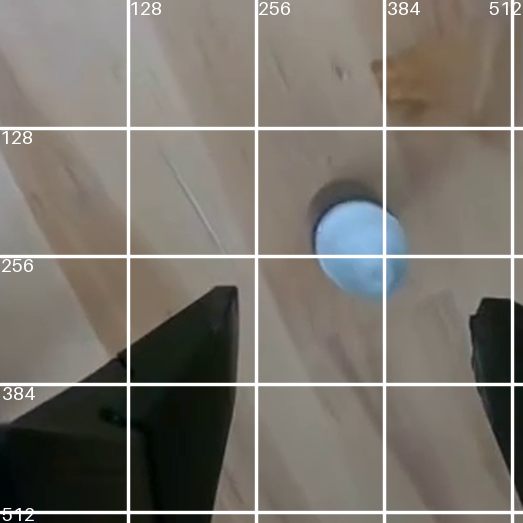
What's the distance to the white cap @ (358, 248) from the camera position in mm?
110
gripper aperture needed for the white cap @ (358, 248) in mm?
19
